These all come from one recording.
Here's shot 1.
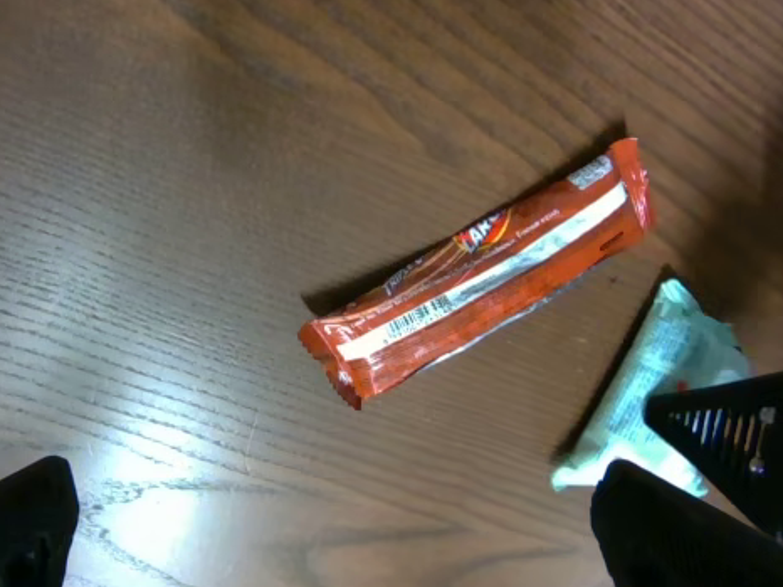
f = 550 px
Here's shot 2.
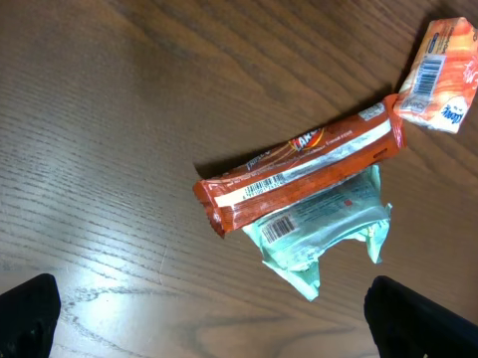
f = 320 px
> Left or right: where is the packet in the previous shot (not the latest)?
right
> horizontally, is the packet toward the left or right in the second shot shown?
right
